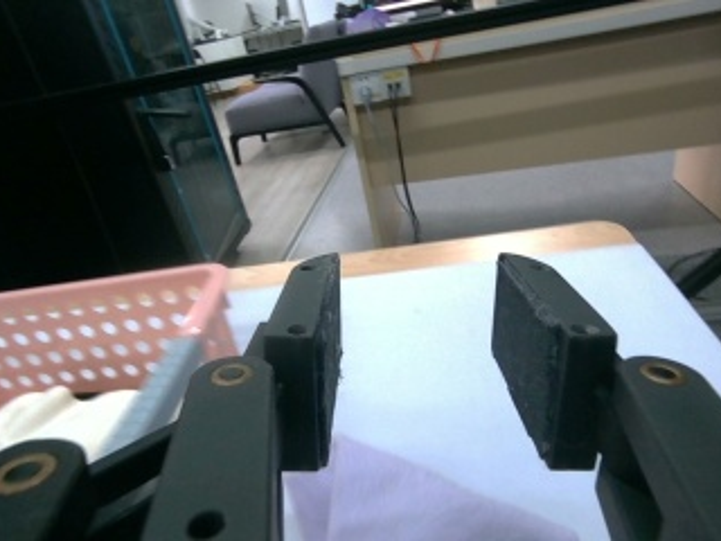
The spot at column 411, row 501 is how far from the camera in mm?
211 mm
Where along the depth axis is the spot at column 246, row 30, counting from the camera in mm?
4583 mm
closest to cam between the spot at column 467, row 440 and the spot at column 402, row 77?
The spot at column 467, row 440
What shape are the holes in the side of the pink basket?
Oval.
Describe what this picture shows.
A black two-fingered gripper is open above a white-topped table with a purple cloth and a pink basket on it, with a desk and a grey chair in the office behind.
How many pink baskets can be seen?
One.
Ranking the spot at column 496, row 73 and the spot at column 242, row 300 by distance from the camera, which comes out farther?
The spot at column 496, row 73
